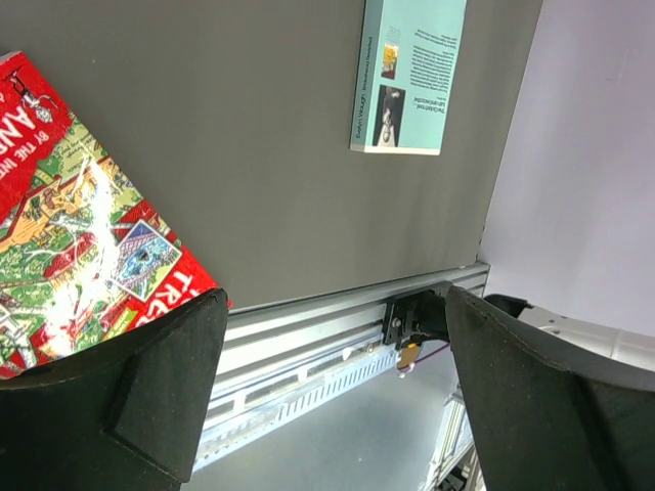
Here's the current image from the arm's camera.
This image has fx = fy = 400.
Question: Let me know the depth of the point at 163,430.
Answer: 9.6 cm or so.

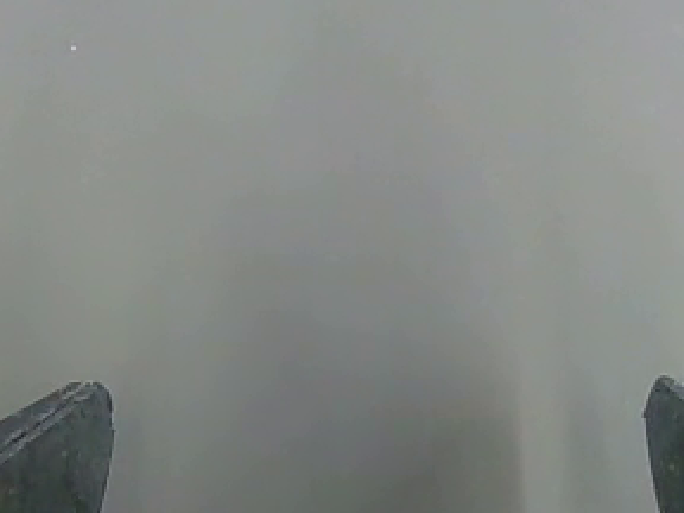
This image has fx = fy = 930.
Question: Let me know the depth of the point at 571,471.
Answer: 18.6 cm or so.

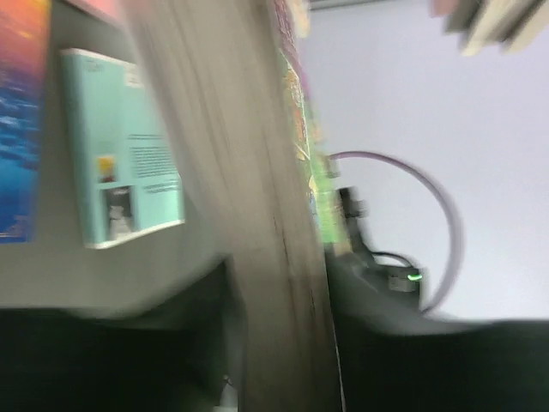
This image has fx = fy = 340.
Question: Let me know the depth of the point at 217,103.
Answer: 9.5 cm or so.

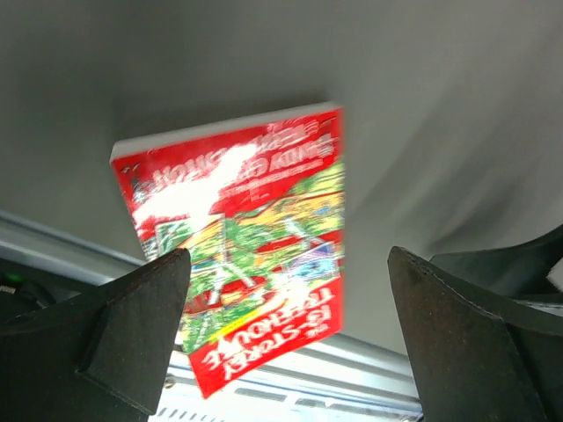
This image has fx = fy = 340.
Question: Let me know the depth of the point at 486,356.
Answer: 7.4 cm or so.

